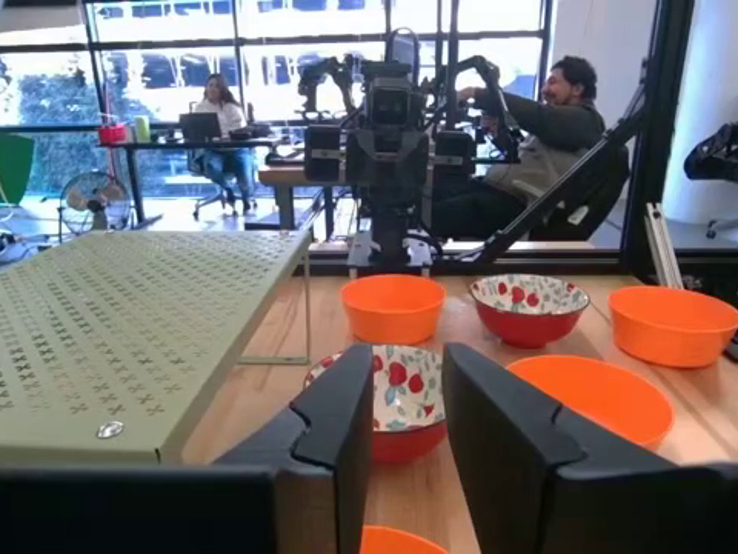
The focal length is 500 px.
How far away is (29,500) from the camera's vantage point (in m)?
0.035

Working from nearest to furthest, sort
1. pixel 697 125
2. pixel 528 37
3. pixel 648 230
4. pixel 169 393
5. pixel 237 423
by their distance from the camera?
pixel 169 393 < pixel 237 423 < pixel 648 230 < pixel 697 125 < pixel 528 37

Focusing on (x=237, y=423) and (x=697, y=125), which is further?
(x=697, y=125)

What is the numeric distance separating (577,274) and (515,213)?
5.132 ft

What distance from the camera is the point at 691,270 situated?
731 millimetres

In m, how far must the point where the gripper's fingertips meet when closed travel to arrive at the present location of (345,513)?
0.047

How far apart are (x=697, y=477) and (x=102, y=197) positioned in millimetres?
4706

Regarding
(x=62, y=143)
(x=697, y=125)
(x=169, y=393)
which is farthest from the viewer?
(x=62, y=143)

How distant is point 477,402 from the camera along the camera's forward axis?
82 mm

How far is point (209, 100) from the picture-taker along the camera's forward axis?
3935 mm

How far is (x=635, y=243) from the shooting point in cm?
72.6

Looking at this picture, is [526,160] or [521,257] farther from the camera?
[526,160]

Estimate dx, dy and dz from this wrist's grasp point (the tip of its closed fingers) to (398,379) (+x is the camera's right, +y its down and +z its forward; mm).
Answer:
(16, 65, 307)

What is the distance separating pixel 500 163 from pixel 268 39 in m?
2.703

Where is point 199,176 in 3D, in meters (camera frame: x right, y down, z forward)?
(-1.389, -0.822, 4.062)

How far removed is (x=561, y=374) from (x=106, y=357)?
34.0 centimetres

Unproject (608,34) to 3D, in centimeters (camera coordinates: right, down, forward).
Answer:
(167.0, -169.1, 348.0)

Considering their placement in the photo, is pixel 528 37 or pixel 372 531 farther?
pixel 528 37

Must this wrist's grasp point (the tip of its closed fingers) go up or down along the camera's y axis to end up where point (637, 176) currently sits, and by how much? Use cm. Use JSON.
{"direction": "up", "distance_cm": 16.0}

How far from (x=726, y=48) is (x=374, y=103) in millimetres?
3633

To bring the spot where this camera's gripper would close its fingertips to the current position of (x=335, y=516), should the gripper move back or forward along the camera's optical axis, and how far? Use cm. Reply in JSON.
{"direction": "back", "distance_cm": 5.2}

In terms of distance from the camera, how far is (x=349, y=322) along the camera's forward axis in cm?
56.0

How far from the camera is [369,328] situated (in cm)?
53.1

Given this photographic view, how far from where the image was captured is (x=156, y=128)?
4058 millimetres

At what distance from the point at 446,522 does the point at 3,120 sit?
16.991 feet

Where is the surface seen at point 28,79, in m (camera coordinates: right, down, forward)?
(-2.823, -1.637, 4.077)

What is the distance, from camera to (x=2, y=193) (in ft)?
13.737
